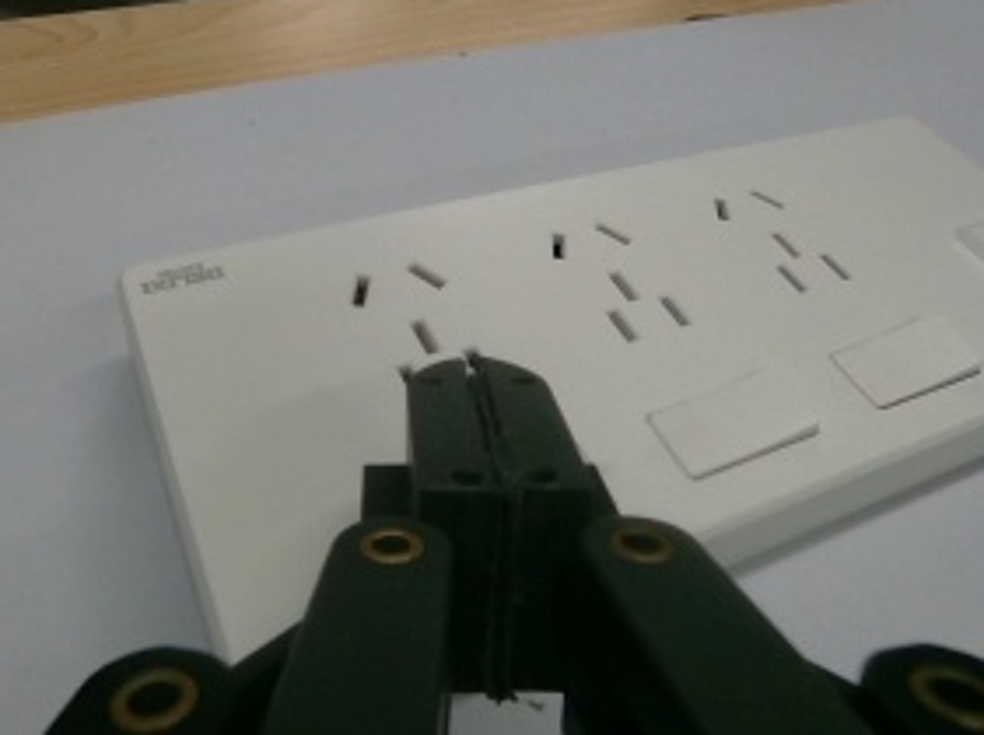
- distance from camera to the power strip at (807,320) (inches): 6
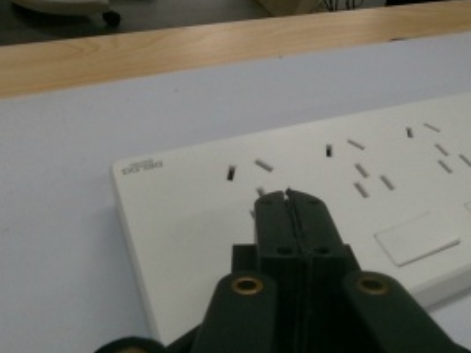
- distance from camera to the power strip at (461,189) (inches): 6
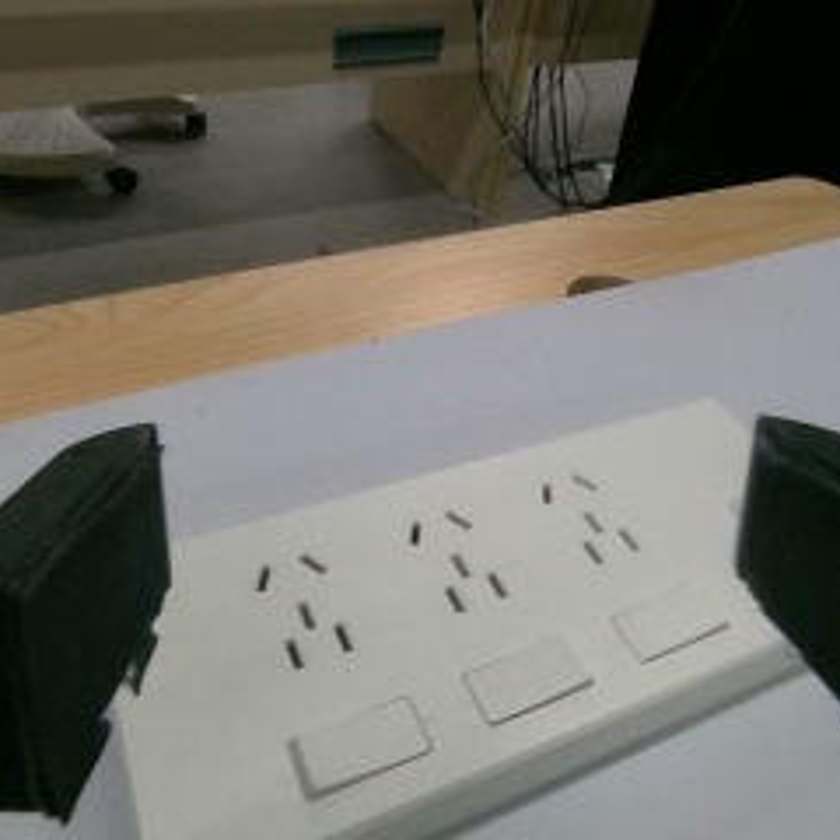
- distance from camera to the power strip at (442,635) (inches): 7
